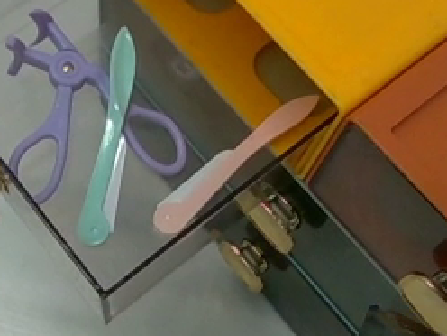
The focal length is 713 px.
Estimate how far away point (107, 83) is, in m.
0.338
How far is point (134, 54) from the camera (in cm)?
33.8
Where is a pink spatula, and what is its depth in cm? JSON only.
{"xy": [222, 169], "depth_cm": 33.6}
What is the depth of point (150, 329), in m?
0.480
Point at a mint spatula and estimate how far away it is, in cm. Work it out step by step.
Pixel: (107, 145)
Opposite edges: (92, 246), (131, 36)
Apparent size = √((131 − 92)² + (246 − 36)²) = 214 px
True size ≈ 10.2 cm
Distance from the camera = focal length × true size / apparent size = 713 × 10.2 / 214 = 34.0 cm
